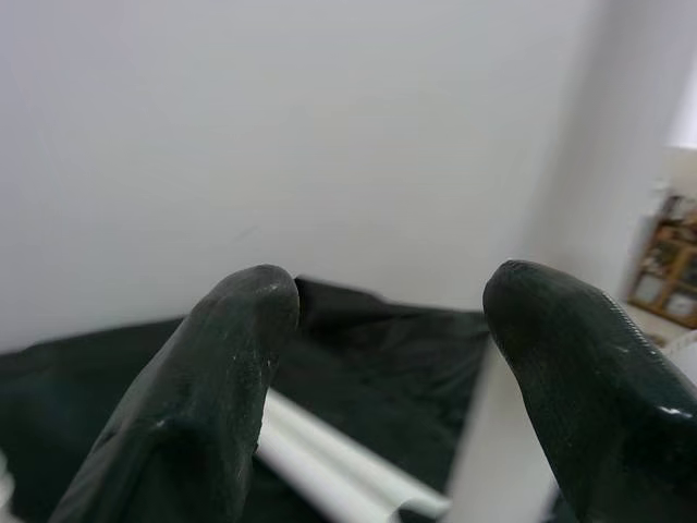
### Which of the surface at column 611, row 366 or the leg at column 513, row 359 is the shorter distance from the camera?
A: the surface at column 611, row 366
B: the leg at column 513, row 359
A: the surface at column 611, row 366

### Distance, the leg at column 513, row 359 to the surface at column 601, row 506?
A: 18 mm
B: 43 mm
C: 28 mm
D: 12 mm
C: 28 mm

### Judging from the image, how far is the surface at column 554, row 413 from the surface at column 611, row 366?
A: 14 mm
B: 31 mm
A: 14 mm

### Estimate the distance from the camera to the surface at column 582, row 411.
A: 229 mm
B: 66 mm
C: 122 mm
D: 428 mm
B: 66 mm

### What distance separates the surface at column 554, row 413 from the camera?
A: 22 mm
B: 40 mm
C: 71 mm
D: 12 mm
C: 71 mm

